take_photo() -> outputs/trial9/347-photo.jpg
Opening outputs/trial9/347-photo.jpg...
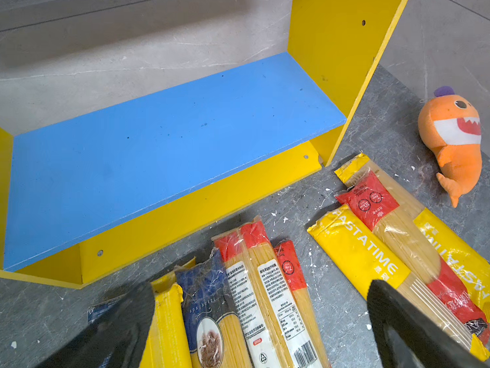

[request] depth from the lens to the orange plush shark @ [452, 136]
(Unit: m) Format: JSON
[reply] {"answer_m": 0.452}
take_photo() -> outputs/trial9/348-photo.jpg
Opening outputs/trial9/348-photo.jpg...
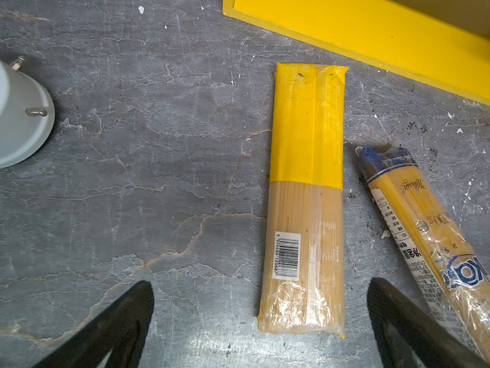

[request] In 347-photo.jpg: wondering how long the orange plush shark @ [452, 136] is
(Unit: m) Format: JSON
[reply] {"answer_m": 0.205}
